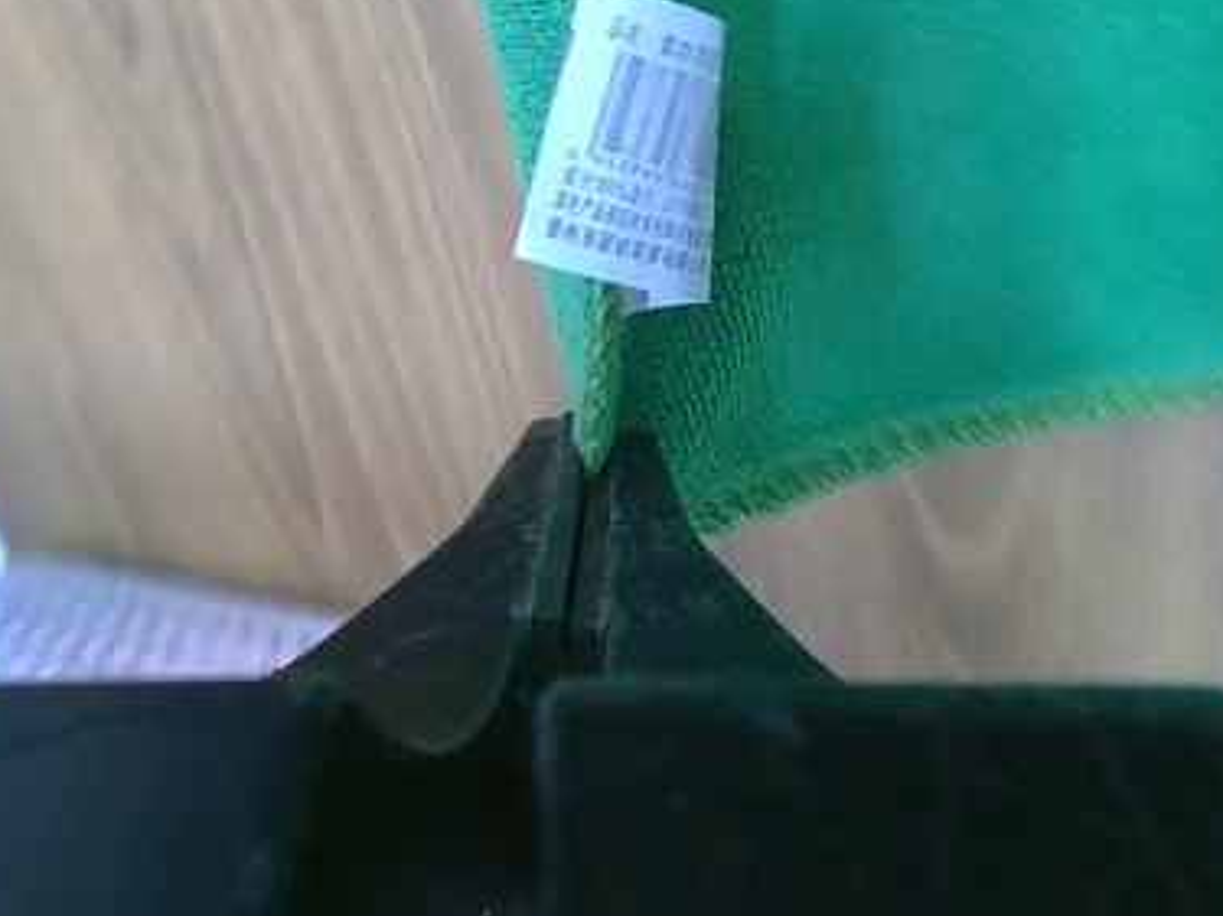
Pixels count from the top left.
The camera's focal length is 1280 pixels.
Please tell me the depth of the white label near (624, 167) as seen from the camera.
around 140 mm

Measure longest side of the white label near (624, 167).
around 32 mm

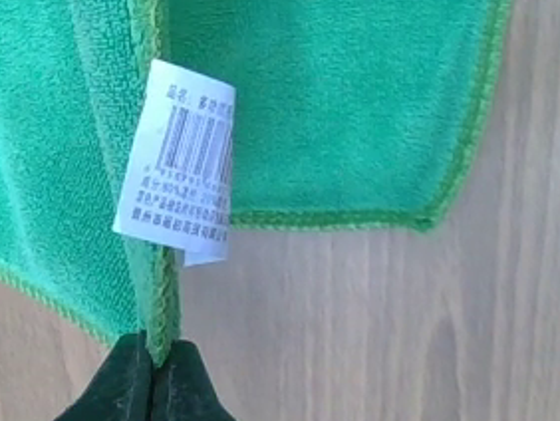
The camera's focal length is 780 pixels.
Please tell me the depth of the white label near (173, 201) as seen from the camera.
around 135 mm

